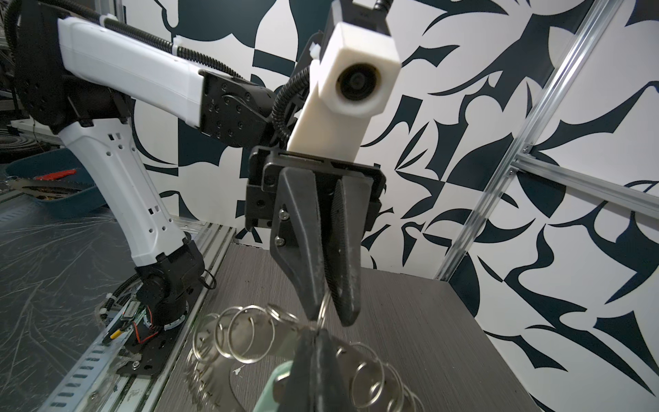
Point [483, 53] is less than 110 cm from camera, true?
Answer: Yes
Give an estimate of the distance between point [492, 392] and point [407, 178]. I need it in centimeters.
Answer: approx 49.3 cm
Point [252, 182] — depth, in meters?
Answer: I'd say 0.172 m.
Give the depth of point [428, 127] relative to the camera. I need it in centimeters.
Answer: About 62.1 cm.
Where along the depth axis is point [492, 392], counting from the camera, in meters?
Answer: 0.473 m or so.
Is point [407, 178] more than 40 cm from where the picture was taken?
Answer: Yes
